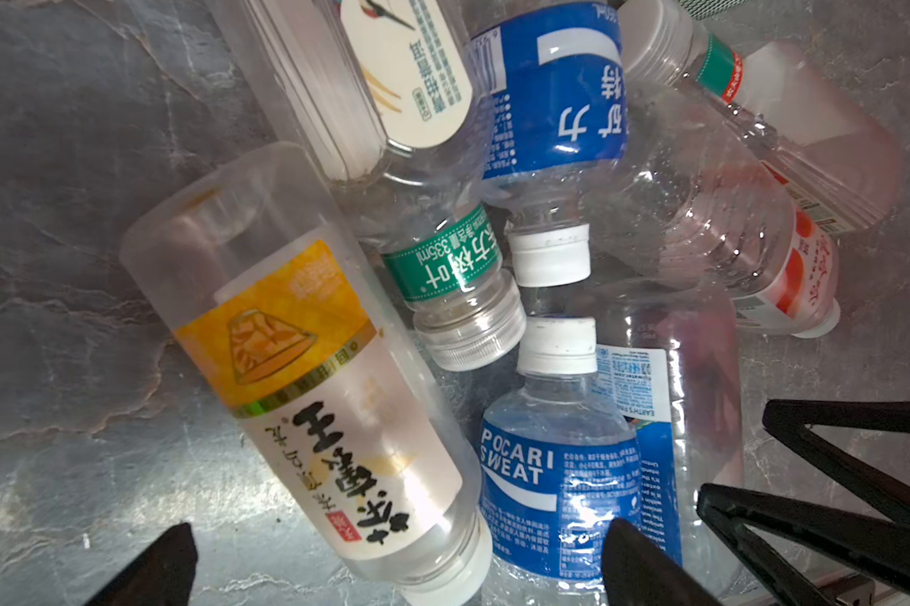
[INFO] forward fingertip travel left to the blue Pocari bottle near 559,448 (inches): 2.2
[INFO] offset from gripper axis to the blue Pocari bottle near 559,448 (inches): right by 2.4 and down by 1.1
